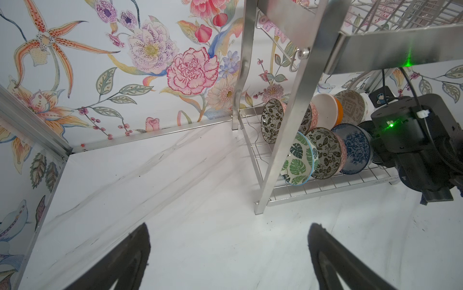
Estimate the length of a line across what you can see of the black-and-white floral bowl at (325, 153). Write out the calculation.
Physical size ~ 10.3 cm
Edge pixels: (323, 128), (331, 176)
Apparent size = sqrt((331 - 323)**2 + (176 - 128)**2) = 49 px
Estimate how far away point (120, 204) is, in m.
0.396
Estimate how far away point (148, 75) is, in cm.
45.0
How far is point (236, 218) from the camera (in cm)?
37.7
